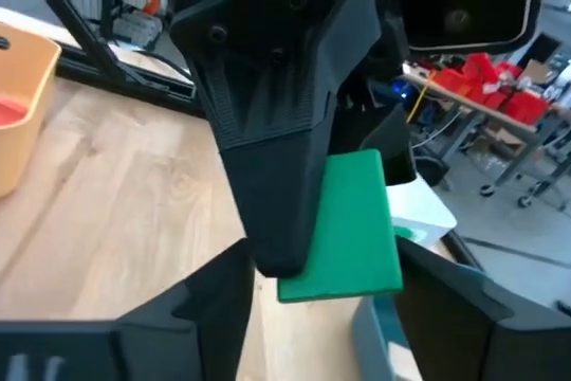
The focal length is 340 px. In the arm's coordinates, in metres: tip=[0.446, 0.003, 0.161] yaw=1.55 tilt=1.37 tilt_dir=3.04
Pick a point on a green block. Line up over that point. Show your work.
Green block: at (351, 269)
Where the gripper would land: (316, 249)
Offset right in the image ≈ 0.000 m
Offset up in the image ≈ -0.022 m
Image right, in the arm's axes = (cos(yaw), sin(yaw)) = (cos(1.55), sin(1.55)) = (0.021, 1.000)
Image up, in the arm's axes = (-sin(yaw), cos(yaw)) = (-1.000, 0.021)
Move = offset right × image right + offset up × image up = 0.000 × (0.021, 1.000) + (-0.022) × (-1.000, 0.021) = (0.022, 0.000) m
Goal = tip + move = (0.446, 0.003) + (0.022, 0.000) = (0.468, 0.003) m
Length of the move = √(0.022² + 0.000²) = 0.022 m
Lined up before moving (within 0.02 m)? 0.022 ≥ 0.02, so no
